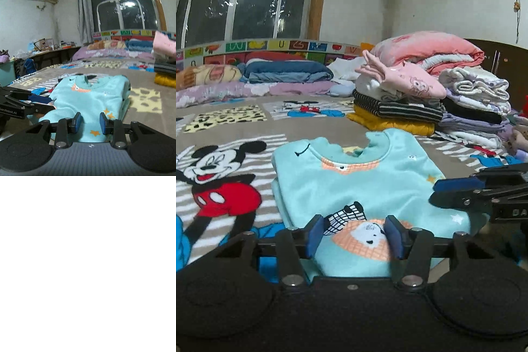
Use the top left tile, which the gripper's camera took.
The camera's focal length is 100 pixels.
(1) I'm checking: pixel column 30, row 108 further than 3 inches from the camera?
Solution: yes
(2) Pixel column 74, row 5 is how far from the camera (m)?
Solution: 1.573 metres
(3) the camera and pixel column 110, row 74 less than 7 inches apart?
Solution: no
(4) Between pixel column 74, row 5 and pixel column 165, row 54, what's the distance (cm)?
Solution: 215.5 centimetres
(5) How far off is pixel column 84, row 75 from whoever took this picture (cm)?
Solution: 51.3 centimetres
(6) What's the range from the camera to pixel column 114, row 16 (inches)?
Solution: 54.1 inches
